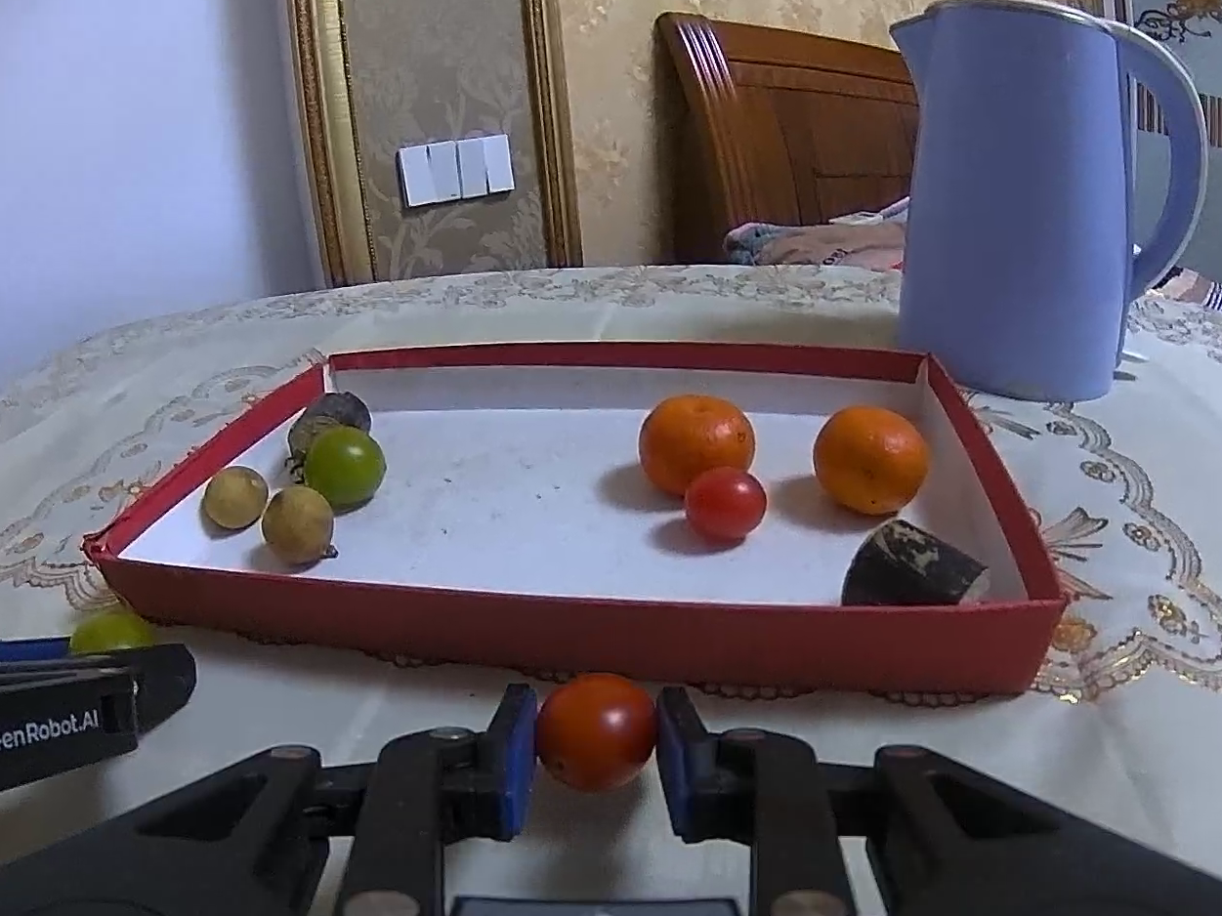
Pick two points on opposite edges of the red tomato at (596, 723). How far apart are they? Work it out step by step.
Physical size ≈ 2.3 cm
Edges: (596, 674), (596, 792)
Size in the image = 792 - 674 = 118 px
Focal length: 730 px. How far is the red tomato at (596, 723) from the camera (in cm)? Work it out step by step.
Distance = focal length * physical size / size in the image = 730 * 2.3 / 118 = 14.2 cm
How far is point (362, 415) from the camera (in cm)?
33.1
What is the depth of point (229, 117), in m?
0.839
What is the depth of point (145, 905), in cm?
5.0
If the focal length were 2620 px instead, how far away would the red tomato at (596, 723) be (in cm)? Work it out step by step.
Distance = focal length * physical size / size in the image = 2620 * 2.3 / 118 = 51.1 cm
